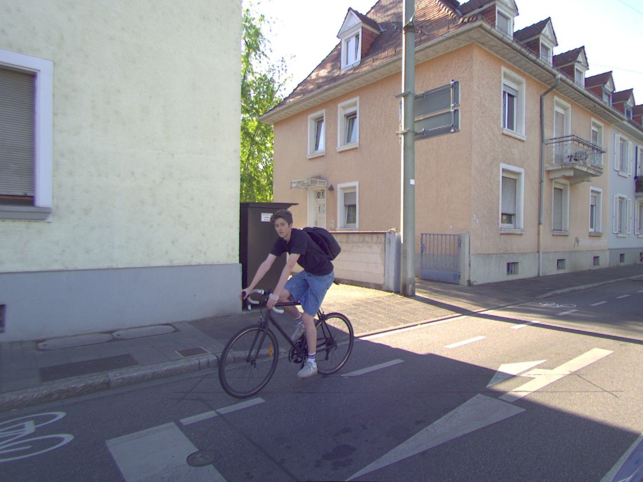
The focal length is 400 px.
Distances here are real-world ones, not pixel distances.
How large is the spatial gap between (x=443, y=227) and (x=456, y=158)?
215 centimetres

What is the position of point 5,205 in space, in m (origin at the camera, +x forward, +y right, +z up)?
(5.21, -3.97, 0.43)

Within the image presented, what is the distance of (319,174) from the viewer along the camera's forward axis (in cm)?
1775

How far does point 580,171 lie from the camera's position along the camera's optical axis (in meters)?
15.9

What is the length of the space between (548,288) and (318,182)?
10.1 meters

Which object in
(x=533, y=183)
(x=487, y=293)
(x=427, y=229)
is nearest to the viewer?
(x=487, y=293)

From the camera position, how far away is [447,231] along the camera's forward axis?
41.4 feet

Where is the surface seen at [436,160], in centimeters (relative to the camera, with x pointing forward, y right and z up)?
(1294, 378, 255)

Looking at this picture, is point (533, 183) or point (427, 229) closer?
point (427, 229)

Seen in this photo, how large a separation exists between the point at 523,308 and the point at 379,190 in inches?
295

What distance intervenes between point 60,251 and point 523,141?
1387 centimetres

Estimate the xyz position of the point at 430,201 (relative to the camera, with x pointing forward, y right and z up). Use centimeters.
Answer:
(1315, 364, 126)

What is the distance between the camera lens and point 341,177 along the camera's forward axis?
1671 centimetres

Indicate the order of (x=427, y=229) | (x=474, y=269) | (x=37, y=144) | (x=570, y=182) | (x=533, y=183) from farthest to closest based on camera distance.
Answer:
(x=570, y=182) > (x=533, y=183) > (x=427, y=229) > (x=474, y=269) > (x=37, y=144)

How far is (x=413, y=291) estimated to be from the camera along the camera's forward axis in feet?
31.2

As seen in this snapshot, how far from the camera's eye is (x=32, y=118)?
561 centimetres

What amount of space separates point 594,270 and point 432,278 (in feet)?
29.5

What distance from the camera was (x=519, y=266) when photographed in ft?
45.5

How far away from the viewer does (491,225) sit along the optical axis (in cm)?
1259

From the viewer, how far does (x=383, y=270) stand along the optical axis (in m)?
10.1

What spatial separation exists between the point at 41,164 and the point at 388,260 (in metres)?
7.18

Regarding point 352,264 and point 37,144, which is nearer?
point 37,144

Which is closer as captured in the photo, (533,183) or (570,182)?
(533,183)
